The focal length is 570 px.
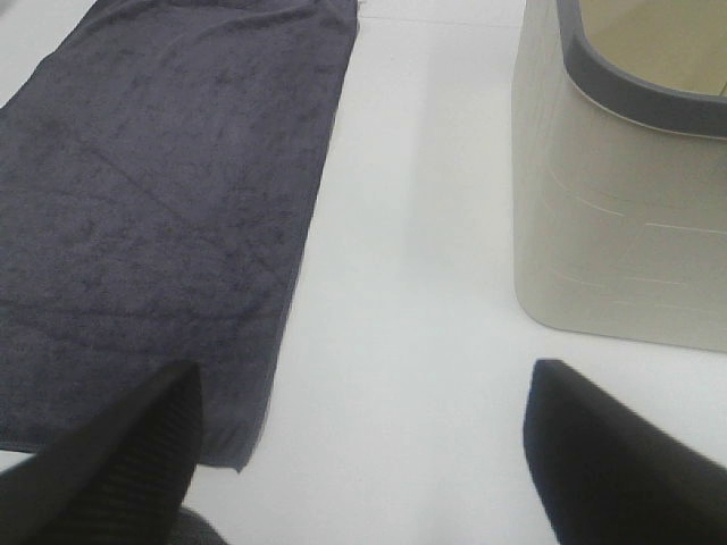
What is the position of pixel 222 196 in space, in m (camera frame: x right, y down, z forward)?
(-0.122, -0.048, 0.490)

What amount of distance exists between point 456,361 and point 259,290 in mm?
155

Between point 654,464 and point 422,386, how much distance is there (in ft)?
1.007

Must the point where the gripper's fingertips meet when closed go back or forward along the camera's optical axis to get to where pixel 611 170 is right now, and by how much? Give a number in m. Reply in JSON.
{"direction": "forward", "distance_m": 0.170}

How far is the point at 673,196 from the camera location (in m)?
0.291

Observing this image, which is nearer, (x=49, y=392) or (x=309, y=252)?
(x=49, y=392)

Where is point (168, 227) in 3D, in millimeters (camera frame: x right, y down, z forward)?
(-160, -21, 468)

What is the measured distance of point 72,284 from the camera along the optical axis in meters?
0.433

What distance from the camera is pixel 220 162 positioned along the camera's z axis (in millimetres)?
516

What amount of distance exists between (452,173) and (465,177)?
0.48 inches

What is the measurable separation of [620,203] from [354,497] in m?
0.224

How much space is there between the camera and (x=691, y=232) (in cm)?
30.9

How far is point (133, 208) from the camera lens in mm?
482

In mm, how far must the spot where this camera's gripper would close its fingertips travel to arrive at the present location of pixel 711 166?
234

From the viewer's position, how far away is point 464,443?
0.357m

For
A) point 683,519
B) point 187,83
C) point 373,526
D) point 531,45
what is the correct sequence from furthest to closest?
point 187,83, point 531,45, point 373,526, point 683,519

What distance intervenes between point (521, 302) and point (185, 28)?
504 mm

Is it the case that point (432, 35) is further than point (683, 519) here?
Yes

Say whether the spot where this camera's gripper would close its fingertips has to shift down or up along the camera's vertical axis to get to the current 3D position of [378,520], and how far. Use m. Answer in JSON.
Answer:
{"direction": "down", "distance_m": 0.123}

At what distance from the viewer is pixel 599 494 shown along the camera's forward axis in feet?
0.296

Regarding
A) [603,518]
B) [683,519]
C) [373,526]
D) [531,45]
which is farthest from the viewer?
[531,45]

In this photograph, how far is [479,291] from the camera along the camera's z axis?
0.429 metres

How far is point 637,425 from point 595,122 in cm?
22.1

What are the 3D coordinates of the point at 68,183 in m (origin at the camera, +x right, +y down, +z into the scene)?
(-0.257, -0.061, 0.500)

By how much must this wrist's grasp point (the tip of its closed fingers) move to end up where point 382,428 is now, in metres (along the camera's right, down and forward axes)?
(0.012, 0.081, 0.242)

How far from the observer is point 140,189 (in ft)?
1.627
